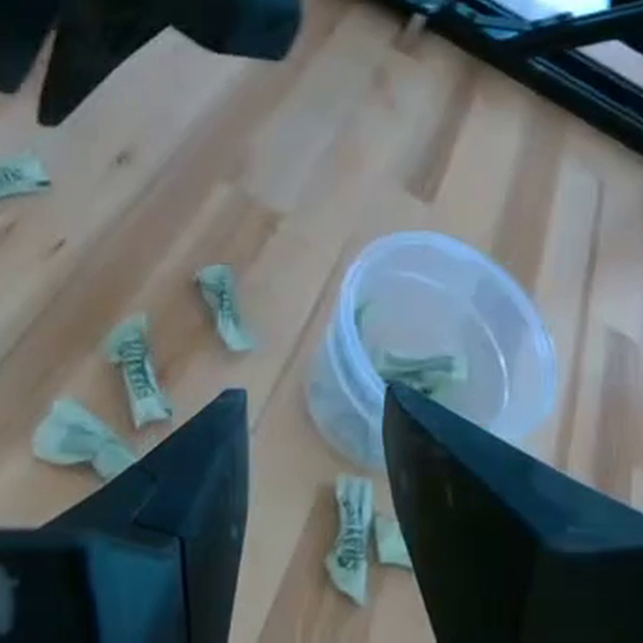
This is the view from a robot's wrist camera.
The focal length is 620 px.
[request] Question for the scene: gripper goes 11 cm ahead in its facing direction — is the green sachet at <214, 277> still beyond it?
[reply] Yes.
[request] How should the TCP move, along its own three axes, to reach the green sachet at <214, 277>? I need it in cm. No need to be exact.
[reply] 4 to the left; 4 down; 23 forward
